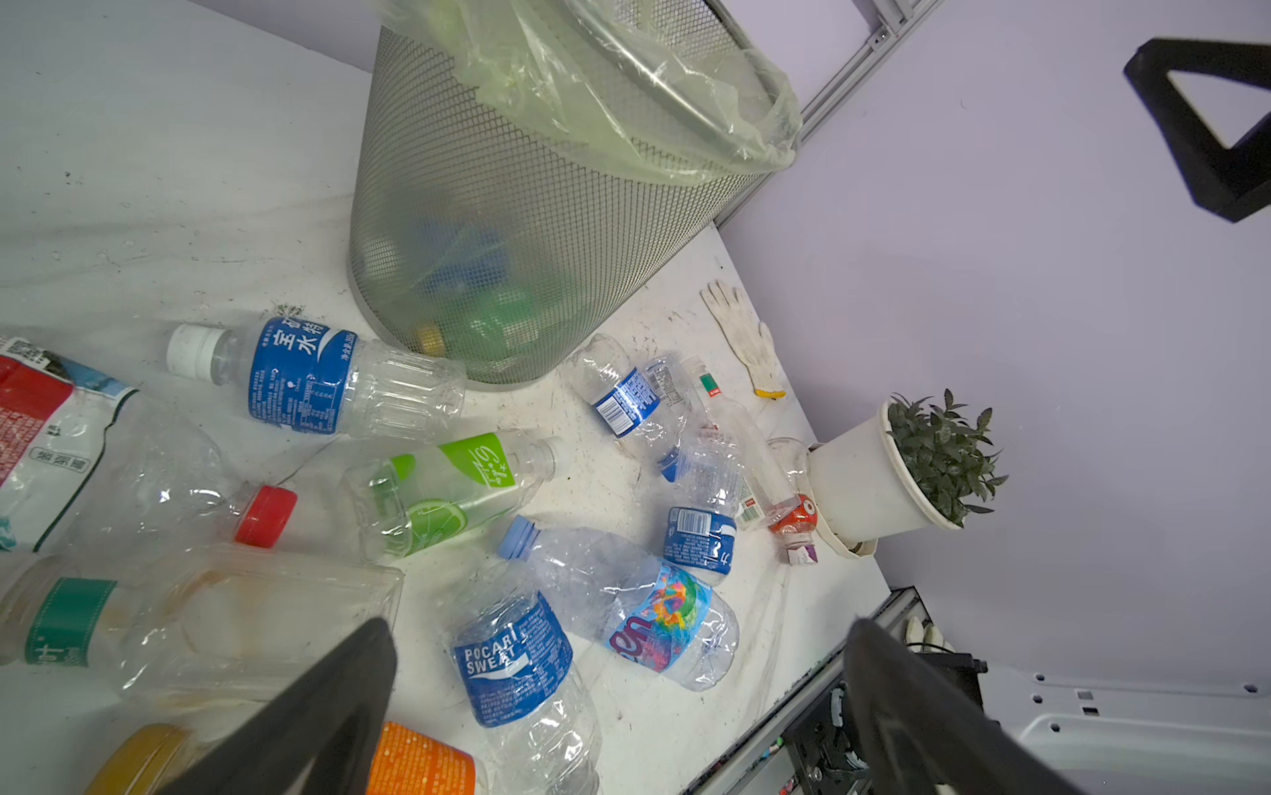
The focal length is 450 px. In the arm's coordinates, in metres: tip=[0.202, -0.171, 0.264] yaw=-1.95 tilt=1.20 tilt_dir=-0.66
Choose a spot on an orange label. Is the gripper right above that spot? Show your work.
Orange label: pixel (417, 766)
Going straight down, the gripper lands at: (361, 716)
Error right in the image ≈ 0.023 m
Error up in the image ≈ -0.020 m
Image right, in the arm's axes = (cos(yaw), sin(yaw)) = (cos(-1.95), sin(-1.95)) = (-0.370, -0.929)
Image up, in the arm's axes = (-sin(yaw), cos(yaw)) = (0.929, -0.370)
Move = error right × image right + error up × image up = 0.023 × (-0.370, -0.929) + (-0.020) × (0.929, -0.370) = (-0.027, -0.014) m
Goal = tip + move = (0.202, -0.171) + (-0.027, -0.014) = (0.175, -0.185) m
Distance to move = √((-0.027)² + (-0.014)²) = 0.030 m
Lined up (within 0.02 m)? 0.030 ≥ 0.02, so no
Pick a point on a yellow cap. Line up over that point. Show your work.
Yellow cap: pixel (152, 757)
Going straight down, the gripper lands at: (361, 716)
Error right in the image ≈ -0.082 m
Error up in the image ≈ -0.016 m
Image right, in the arm's axes = (cos(yaw), sin(yaw)) = (cos(-1.95), sin(-1.95)) = (-0.370, -0.929)
Image up, in the arm's axes = (-sin(yaw), cos(yaw)) = (0.929, -0.370)
Move = error right × image right + error up × image up = -0.082 × (-0.370, -0.929) + (-0.016) × (0.929, -0.370) = (0.015, 0.082) m
Goal = tip + move = (0.202, -0.171) + (0.015, 0.082) = (0.217, -0.089) m
Distance to move = √(0.015² + 0.082²) = 0.083 m
Already lined up (within 0.02 m)? 0.083 ≥ 0.02, so no
